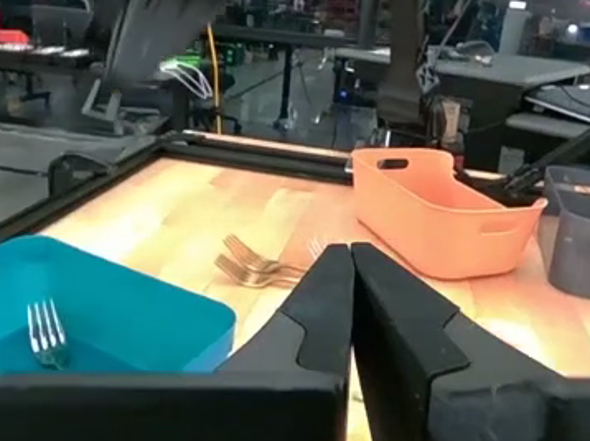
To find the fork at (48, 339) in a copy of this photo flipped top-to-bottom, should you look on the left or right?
Left.
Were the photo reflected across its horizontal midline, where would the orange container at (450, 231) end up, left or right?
Right.
